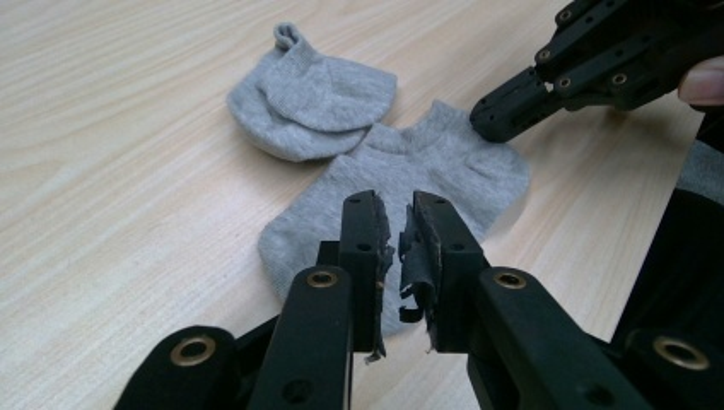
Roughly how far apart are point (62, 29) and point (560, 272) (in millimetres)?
310

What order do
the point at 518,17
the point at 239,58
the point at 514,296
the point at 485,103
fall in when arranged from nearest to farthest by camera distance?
the point at 514,296
the point at 485,103
the point at 239,58
the point at 518,17

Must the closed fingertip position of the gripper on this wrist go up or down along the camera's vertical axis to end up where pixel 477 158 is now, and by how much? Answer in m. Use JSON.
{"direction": "up", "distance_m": 0.032}

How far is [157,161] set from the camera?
0.179 meters

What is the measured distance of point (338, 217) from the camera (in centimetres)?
17.1

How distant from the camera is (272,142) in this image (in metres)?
0.176

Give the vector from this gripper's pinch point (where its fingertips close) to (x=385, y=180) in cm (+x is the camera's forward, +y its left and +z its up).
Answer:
(7.3, -0.2, 1.9)

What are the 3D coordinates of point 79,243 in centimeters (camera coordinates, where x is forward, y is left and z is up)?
(15.1, 11.6, -1.6)

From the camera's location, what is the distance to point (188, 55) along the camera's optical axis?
22.3 centimetres

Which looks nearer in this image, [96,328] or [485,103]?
[96,328]

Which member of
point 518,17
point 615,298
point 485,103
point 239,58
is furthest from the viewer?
point 518,17

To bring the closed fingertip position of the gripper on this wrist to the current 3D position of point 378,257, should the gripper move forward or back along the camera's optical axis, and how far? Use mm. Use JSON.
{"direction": "back", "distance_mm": 35}

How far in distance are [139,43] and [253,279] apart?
172 mm

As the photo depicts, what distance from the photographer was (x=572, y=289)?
0.172m

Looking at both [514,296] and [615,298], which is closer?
[514,296]

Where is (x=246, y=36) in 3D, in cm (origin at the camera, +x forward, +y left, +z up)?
(24.1, 7.4, 11.0)

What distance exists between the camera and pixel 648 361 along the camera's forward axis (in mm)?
53

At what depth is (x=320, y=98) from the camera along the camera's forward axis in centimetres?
20.4

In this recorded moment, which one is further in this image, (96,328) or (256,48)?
(256,48)

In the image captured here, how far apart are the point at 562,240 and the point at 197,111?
0.203 metres

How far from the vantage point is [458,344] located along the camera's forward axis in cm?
7.9

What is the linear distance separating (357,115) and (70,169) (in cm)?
13.9

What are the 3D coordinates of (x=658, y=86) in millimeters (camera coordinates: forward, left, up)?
(164, -133, 53)

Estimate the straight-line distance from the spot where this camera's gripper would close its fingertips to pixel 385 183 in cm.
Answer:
7.4

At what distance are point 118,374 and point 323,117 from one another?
0.460 ft

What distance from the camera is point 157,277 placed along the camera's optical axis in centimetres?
14.8

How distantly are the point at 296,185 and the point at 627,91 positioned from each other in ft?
0.521
